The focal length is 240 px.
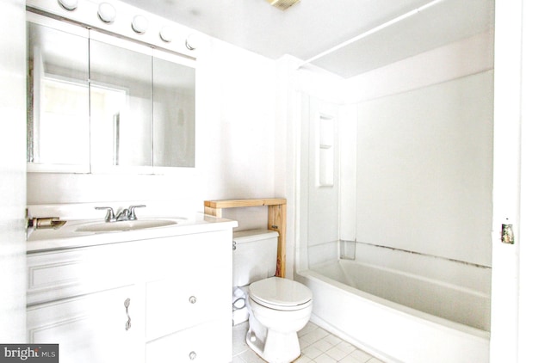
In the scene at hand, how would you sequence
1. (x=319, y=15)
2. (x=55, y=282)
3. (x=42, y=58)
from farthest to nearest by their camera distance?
(x=319, y=15), (x=42, y=58), (x=55, y=282)

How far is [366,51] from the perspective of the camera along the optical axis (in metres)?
2.05

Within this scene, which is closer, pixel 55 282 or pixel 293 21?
pixel 55 282

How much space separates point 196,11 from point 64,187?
133 cm

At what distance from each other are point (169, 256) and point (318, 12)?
5.67ft

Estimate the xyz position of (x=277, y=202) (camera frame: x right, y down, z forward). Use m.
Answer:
(0.02, 0.18, 2.04)

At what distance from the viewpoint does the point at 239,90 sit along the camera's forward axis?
2041 mm

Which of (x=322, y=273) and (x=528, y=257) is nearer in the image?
(x=528, y=257)

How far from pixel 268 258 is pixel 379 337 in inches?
35.6

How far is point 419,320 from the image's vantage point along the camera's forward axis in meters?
1.40

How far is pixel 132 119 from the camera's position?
60.3 inches

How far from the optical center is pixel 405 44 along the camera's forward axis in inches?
76.2

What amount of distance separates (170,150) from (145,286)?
0.90m

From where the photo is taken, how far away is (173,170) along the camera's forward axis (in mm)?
1679

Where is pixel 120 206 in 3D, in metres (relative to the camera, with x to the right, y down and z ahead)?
(-0.93, 0.15, 1.47)

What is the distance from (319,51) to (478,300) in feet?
7.07

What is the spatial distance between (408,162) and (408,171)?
84mm

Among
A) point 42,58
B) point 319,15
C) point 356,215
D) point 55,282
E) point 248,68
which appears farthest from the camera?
point 356,215

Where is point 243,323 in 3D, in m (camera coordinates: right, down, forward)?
(-0.26, 1.15, 1.97)

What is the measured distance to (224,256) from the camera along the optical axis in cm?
139

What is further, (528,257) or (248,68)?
(248,68)

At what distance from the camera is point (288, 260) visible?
2.15 meters

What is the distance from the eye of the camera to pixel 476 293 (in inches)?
64.8
